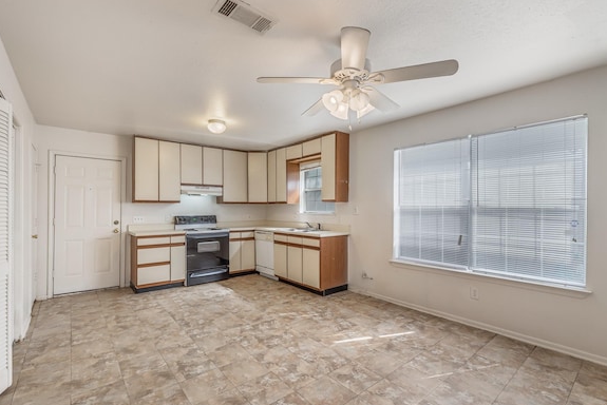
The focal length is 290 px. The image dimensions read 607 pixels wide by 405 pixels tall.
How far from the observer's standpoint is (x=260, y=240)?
5.56m

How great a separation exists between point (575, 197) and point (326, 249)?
2.79 metres

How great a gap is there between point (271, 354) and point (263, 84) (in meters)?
2.46

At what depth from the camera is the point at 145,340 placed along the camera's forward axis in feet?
9.20

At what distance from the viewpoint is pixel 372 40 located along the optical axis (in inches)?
79.8

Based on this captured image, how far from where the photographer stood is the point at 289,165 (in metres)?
5.41

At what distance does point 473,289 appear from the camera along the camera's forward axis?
317 centimetres

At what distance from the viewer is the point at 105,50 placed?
2142 mm

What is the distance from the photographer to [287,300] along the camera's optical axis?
4060 millimetres

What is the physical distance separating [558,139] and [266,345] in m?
3.31

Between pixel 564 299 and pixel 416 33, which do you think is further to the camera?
pixel 564 299

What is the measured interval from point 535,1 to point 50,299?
6.03 metres

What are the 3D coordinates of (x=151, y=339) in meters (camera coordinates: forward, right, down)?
(2.83, -1.51, 1.36)

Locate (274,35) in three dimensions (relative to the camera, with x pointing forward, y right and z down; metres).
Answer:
(1.95, -0.19, -1.12)

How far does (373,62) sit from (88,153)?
4451mm

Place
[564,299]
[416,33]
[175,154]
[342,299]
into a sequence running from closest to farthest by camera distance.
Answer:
[416,33] → [564,299] → [342,299] → [175,154]

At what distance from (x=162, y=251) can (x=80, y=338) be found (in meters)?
1.82

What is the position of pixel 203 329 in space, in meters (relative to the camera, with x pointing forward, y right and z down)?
(3.07, -1.08, 1.36)

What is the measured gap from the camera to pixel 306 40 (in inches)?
79.1

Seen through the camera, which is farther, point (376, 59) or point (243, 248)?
point (243, 248)

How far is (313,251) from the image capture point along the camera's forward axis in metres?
4.34

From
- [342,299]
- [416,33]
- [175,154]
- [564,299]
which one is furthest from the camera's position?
[175,154]
